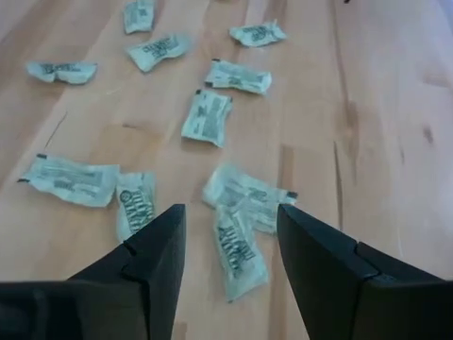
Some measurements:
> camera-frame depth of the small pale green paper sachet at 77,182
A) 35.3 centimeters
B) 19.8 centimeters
B) 19.8 centimeters
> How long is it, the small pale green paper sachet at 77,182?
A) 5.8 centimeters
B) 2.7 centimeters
A) 5.8 centimeters
